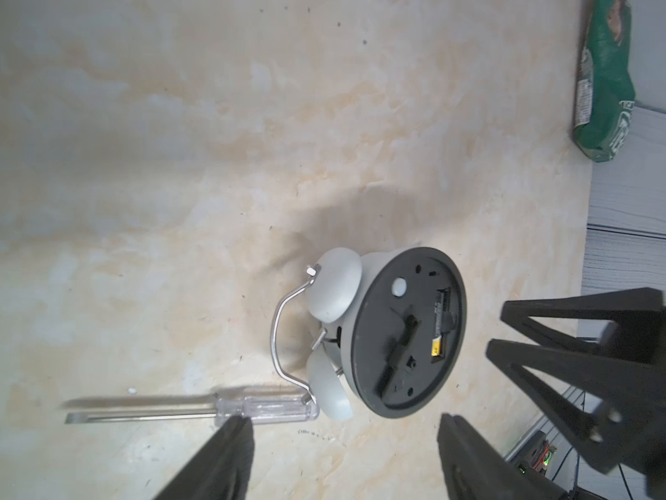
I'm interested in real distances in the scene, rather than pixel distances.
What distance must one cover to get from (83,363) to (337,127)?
19.7 centimetres

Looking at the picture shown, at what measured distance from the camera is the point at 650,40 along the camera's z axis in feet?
1.403

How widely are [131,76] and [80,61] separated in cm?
1.8

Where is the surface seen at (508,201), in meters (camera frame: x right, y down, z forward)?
(0.216, -0.055, 0.342)

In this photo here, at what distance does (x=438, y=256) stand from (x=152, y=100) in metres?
0.185

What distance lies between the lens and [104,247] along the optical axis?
0.455ft

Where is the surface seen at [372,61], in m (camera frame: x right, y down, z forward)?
(0.030, -0.132, 0.215)

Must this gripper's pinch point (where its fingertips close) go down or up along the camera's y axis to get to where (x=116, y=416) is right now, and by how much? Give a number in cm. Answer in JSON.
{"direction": "down", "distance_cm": 2.9}

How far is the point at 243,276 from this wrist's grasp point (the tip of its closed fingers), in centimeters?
10.8

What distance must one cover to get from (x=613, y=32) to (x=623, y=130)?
0.124 m

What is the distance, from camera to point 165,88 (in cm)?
14.7

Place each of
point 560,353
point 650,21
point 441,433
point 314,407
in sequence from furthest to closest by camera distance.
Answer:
point 650,21, point 314,407, point 560,353, point 441,433

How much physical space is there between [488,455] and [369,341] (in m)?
0.102

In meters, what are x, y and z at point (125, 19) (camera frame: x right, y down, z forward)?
(-0.097, -0.101, 0.136)

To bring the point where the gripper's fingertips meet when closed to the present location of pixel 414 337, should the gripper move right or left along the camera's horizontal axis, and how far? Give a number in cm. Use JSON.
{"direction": "right", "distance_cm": 5.4}

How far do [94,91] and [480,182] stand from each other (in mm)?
323

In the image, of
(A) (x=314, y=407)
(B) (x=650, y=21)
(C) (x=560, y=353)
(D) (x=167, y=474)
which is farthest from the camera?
(B) (x=650, y=21)

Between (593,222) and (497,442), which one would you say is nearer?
(497,442)

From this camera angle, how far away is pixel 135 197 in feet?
0.471

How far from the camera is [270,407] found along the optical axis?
0.635 ft

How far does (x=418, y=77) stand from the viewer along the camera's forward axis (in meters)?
0.241

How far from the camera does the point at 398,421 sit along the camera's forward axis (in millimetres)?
272

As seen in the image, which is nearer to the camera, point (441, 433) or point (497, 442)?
point (441, 433)

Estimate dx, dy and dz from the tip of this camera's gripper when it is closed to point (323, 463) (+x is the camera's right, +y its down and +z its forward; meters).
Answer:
(-0.009, 0.111, 0.132)

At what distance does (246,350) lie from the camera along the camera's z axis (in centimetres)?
18.2

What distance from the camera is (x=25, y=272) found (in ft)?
0.408

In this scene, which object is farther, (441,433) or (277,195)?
(277,195)
